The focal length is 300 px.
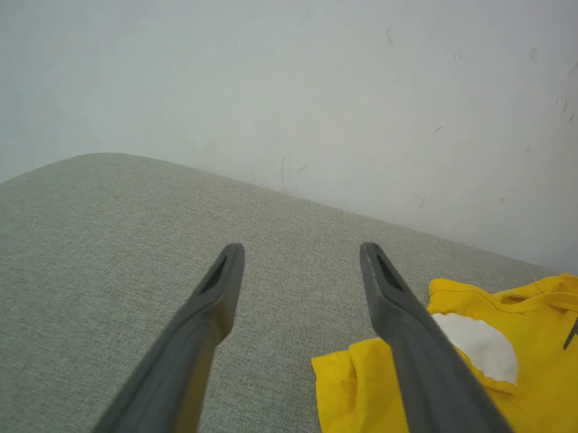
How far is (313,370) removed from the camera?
0.195 m

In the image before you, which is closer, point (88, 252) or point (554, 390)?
point (554, 390)

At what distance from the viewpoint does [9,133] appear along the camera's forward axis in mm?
688

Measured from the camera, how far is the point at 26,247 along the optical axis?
259mm

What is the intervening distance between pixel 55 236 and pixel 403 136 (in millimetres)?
470

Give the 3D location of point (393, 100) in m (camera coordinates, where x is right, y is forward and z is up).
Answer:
(0.166, 0.460, 0.184)

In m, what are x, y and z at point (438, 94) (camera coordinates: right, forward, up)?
(0.230, 0.439, 0.188)

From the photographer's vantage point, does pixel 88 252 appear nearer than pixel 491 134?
Yes

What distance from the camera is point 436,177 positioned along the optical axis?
501mm

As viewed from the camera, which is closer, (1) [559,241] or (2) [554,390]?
(2) [554,390]

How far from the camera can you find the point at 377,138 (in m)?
0.495

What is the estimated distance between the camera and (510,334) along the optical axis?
0.234 meters

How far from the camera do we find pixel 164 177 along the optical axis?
1.366ft

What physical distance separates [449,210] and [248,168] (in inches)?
15.06

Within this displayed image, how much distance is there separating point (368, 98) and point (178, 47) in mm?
328

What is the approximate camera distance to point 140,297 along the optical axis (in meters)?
0.227

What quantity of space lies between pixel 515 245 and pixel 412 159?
10.21 inches

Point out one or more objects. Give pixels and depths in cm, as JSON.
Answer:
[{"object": "worktop", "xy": [80, 240], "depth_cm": 27.3}, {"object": "pale wall", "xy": [351, 91], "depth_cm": 47.0}, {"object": "garment", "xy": [561, 373], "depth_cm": 20.9}]
